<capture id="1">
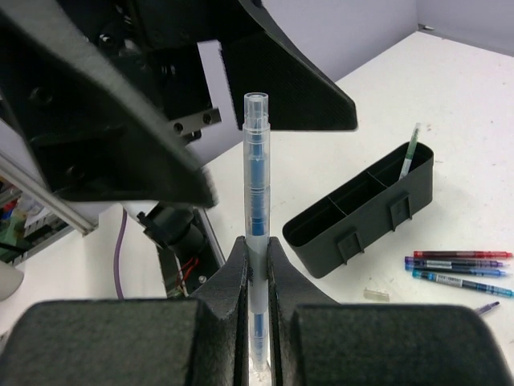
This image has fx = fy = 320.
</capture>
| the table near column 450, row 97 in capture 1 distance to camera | 24.6 inches |
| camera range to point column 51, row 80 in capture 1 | 4.5 inches |
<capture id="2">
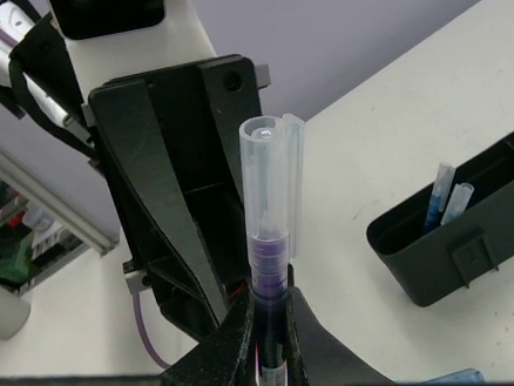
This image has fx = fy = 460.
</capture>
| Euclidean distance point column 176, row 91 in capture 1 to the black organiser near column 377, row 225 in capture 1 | 14.9 inches |
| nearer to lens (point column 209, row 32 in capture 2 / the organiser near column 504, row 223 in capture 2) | the organiser near column 504, row 223 in capture 2 |
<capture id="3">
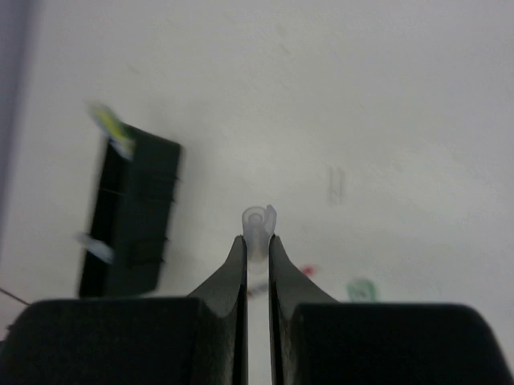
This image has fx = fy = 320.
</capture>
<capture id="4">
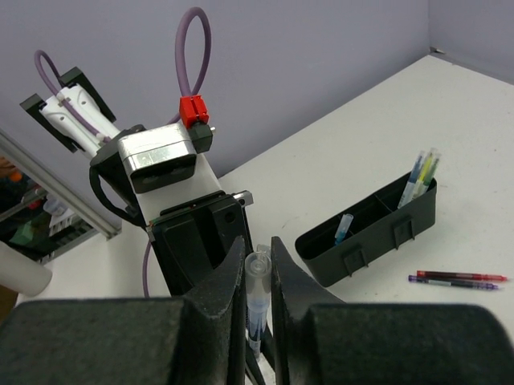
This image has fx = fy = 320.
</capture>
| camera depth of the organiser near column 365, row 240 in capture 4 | 19.3 inches |
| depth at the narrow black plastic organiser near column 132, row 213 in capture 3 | 14.8 inches |
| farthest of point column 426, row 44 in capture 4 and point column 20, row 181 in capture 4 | point column 20, row 181 in capture 4 |
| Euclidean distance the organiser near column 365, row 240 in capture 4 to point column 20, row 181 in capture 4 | 61.1 inches |
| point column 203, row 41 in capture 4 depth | 26.8 inches |
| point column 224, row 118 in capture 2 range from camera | 7.2 inches |
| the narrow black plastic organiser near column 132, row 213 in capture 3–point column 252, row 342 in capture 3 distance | 8.6 inches |
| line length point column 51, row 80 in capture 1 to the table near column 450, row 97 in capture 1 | 27.5 inches |
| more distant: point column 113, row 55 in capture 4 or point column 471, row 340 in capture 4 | point column 113, row 55 in capture 4 |
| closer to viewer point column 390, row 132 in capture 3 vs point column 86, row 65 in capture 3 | point column 390, row 132 in capture 3 |
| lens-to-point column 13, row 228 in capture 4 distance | 54.1 inches |
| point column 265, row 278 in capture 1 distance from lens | 5.1 inches |
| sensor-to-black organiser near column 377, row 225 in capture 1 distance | 18.3 inches |
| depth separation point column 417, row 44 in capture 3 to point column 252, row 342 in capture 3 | 3.1 inches |
